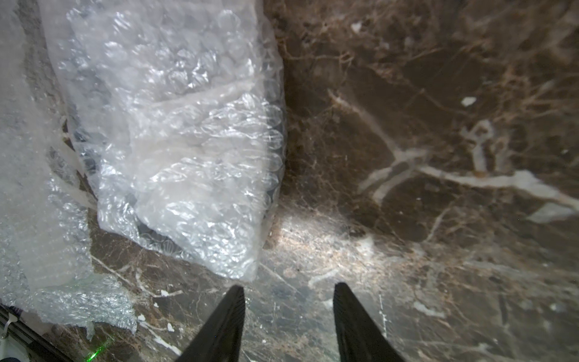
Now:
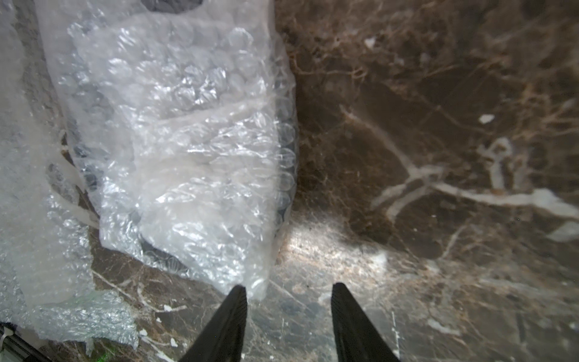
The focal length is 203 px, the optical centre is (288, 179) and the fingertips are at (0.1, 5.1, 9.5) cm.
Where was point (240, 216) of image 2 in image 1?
[231, 197]
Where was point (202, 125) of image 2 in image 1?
[193, 107]
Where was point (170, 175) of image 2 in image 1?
[163, 155]
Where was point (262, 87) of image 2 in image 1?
[250, 69]
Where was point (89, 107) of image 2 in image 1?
[88, 92]
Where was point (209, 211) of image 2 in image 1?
[201, 192]
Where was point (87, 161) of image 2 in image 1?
[87, 145]
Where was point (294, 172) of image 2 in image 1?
[282, 153]
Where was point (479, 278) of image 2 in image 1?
[463, 261]
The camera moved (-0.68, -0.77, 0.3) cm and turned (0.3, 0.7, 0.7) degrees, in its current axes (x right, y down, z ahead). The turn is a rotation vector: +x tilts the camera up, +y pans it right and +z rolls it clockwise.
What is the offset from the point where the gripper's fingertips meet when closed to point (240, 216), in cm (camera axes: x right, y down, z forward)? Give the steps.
Match in image 1: (231, 197)
Lens distortion: small
Without the rotation = (231, 197) rotated by (-0.3, -0.7, -0.7) degrees = (229, 199)
Disparity in y = 199 − 216 = -17 px
Pixels from centre = 199 − 179 = 20 px
Depth = (focal length × move down − pixels from centre × move ahead) / disparity = (203 × (-0.77) − 20 × 0.3) / (-17) = (-156.31 − 6) / (-17) = -162.31 / (-17) = 9.5 cm
Right of the camera = (x − centre x) × depth / focal length = (240 − 288) × 9.5 / 203 = -2.2 cm
Down from the camera = (y − centre y) × depth / focal length = (216 − 179) × 9.5 / 203 = 1.7 cm
From the fingertips = (right, down, depth) − fingertips = (-2.2, 1.7, 9.5) − (0.1, 5.1, 9.5) = (-2.3, -3.4, 0.0) cm
Is that point where the fingertips would close? no
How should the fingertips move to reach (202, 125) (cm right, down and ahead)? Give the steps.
Match in image 1: (193, 107)
Lens distortion: small, but non-square pixels can throw off triangulation
Depth by eye ≈ 9.2 cm
Right of the camera ≈ -3.9 cm
Down from the camera ≈ -2.3 cm
From the fingertips = (right, down, depth) − fingertips = (-3.9, -2.3, 9.2) − (0.1, 5.1, 9.5) = (-4.0, -7.4, -0.3) cm
Is that point where the fingertips would close? no
